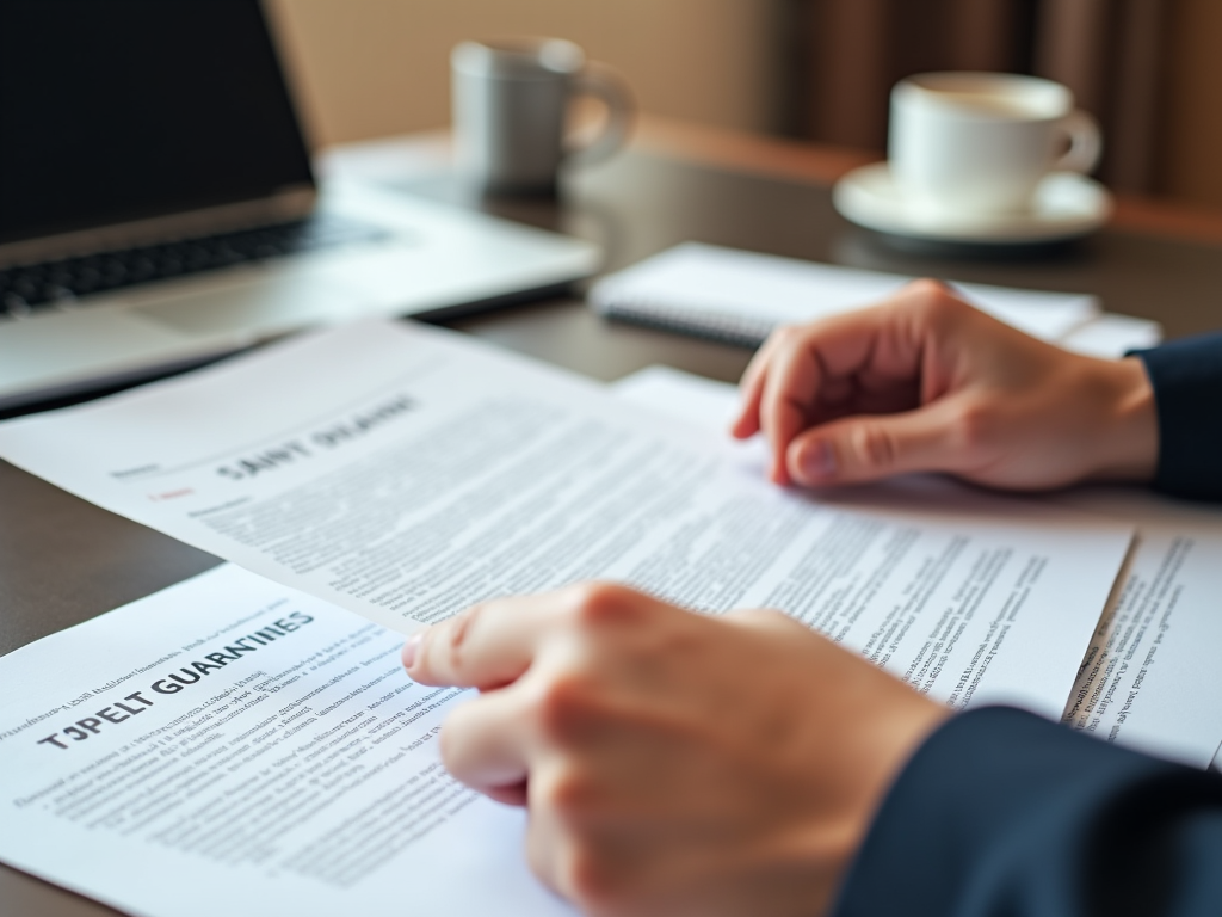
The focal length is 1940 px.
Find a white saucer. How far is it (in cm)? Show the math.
Pixel: (1040, 223)
Endpoints: (837, 207), (1109, 214)
Span in pixels = √((1109 − 837)² + (214 − 207)²) = 272 px
Real span ≈ 13.6 cm
Depth = focal length × real span / span in pixels = 1940 × 13.6 / 272 = 97.0 cm
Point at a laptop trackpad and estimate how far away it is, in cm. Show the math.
Pixel: (257, 305)
Endpoints: (135, 312), (362, 297)
Span in pixels = √((362 − 135)² + (312 − 297)²) = 227 px
Real span ≈ 9.3 cm
Depth = focal length × real span / span in pixels = 1940 × 9.3 / 227 = 79.5 cm
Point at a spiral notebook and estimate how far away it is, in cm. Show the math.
Pixel: (828, 291)
Endpoints: (594, 287), (1161, 330)
Span in pixels = √((1161 − 594)² + (330 − 287)²) = 569 px
Real span ≈ 24.8 cm
Depth = focal length × real span / span in pixels = 1940 × 24.8 / 569 = 84.6 cm
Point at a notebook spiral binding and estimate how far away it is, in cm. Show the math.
Pixel: (687, 320)
Endpoints: (592, 301), (767, 336)
Span in pixels = √((767 − 592)² + (336 − 301)²) = 178 px
Real span ≈ 7.6 cm
Depth = focal length × real span / span in pixels = 1940 × 7.6 / 178 = 82.8 cm
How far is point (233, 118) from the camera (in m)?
0.907
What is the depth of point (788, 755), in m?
0.518
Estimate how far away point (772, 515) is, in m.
0.679
